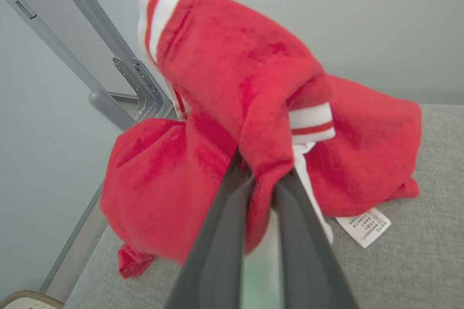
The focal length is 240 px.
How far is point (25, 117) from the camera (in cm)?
43.1
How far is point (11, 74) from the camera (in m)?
0.405
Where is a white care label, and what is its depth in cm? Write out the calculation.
Position in the image: (363, 226)
Opposite edges: (349, 235), (376, 208)
Span in the image = √((376 - 349)² + (235 - 208)²) = 38 px
Real span ≈ 2.6 cm
Distance from the camera = focal length × real span / span in the image = 240 × 2.6 / 38 = 16.4 cm
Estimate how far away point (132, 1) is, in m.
0.497
